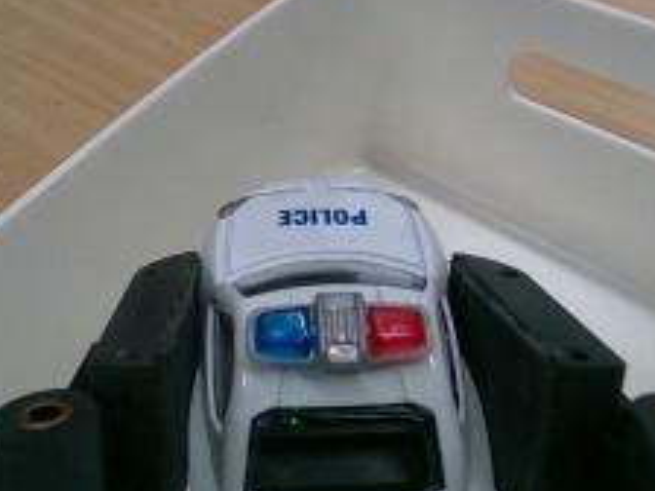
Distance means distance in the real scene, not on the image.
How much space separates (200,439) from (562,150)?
191 mm

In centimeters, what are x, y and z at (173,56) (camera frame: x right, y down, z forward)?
(-8.3, -10.2, 34.0)

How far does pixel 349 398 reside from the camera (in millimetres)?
80

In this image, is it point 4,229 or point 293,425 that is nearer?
point 293,425

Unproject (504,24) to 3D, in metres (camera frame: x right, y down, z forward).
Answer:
(0.058, -0.073, 0.219)

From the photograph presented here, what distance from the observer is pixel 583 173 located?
236mm

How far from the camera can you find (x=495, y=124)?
0.803 feet

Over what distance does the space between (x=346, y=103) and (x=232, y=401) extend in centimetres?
19.6

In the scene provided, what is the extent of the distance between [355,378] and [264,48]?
0.154 m

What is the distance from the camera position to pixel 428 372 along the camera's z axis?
0.272 ft

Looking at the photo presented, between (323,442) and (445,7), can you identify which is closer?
(323,442)

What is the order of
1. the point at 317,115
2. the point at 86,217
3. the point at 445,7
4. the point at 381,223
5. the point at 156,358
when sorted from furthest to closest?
the point at 317,115 > the point at 445,7 > the point at 86,217 > the point at 381,223 > the point at 156,358

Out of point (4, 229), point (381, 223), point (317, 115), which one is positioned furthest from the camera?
point (317, 115)

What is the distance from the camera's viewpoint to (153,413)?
69 millimetres

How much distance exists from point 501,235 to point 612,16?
93 millimetres

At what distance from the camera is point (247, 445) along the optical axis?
0.256 ft

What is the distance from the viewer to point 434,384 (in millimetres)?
83

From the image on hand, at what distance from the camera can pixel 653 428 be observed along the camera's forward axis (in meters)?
0.068

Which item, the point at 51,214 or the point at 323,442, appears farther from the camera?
the point at 51,214

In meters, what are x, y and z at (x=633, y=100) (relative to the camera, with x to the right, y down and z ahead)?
(0.141, -0.067, 0.311)

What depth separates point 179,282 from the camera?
90mm

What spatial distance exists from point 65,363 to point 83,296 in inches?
0.96

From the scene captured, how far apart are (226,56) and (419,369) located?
0.473ft
